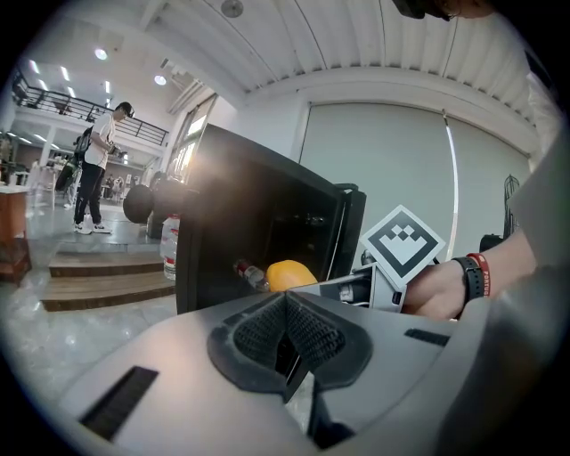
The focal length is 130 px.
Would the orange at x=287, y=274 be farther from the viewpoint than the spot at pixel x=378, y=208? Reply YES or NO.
NO
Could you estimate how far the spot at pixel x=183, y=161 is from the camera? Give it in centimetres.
It's about 356.3 centimetres away.
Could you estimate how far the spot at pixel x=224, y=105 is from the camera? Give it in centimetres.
It's about 233.9 centimetres away.
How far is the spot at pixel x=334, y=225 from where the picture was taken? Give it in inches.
15.0 inches or so.
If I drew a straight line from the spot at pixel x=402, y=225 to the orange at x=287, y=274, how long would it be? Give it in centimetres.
That's roughly 15.6 centimetres.
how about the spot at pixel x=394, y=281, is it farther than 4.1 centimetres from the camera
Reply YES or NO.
YES
